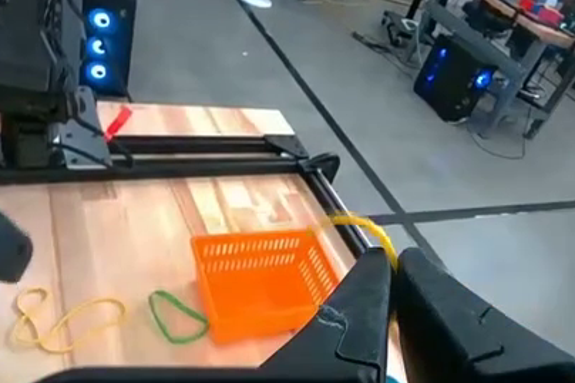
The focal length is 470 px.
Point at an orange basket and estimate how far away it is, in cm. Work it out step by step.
Location: (266, 281)
Edges: (199, 291), (331, 269)
Apparent size = √((331 - 199)² + (291 - 269)²) = 134 px
Actual size ≈ 15.3 cm
Distance from the camera = focal length × actual size / apparent size = 470 × 15.3 / 134 = 53.7 cm
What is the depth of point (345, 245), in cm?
66.4
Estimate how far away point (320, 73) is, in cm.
321.3
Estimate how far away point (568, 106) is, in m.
4.932
